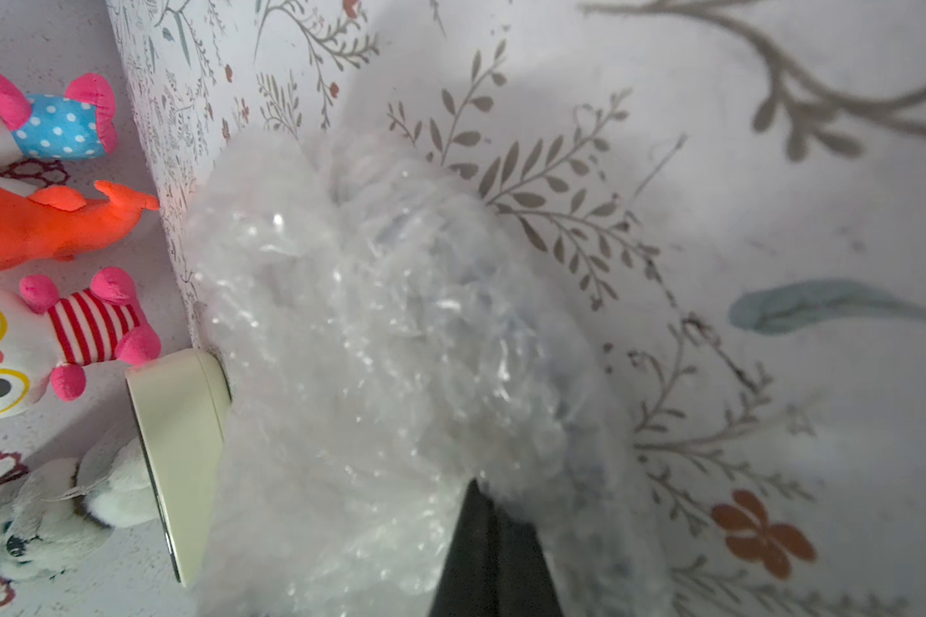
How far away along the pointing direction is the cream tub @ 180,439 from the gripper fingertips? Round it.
22 cm.
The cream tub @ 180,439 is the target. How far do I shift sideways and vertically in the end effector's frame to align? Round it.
Left: 29 cm and down: 22 cm.
